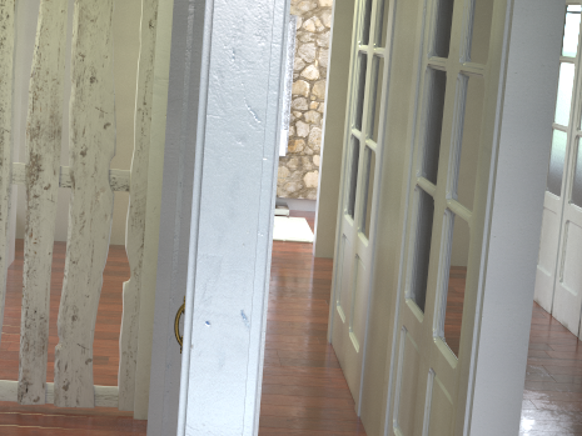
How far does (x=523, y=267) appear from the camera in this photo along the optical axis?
121 inches

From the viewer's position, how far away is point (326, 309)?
6.85 metres

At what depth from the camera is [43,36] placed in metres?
4.47

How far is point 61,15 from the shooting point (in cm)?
446

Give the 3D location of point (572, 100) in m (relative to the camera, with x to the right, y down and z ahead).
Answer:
(1.75, -0.74, 6.97)

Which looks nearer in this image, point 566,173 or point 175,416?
point 175,416

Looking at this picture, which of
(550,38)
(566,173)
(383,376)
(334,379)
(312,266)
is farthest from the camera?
(312,266)

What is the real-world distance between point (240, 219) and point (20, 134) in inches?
259

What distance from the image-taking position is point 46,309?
4.68 meters

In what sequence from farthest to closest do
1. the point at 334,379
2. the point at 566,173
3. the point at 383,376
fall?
the point at 566,173 > the point at 334,379 > the point at 383,376

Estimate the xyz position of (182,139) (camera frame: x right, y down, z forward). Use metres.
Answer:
(-0.29, -0.21, 2.92)

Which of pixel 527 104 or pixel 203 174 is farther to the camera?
pixel 527 104

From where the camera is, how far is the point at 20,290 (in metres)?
6.68

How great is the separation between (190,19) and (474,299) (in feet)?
3.62

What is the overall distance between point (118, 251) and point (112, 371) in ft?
8.94

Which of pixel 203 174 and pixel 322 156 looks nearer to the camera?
pixel 203 174

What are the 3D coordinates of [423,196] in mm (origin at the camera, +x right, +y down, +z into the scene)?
(502, -82, 4236)

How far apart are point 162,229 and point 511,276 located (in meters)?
0.96

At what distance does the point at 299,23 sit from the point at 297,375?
5.19m

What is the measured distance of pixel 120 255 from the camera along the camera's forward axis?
7.87 meters

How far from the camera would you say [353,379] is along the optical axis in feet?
17.3

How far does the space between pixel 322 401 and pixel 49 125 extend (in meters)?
1.79

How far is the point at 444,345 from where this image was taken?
356 cm
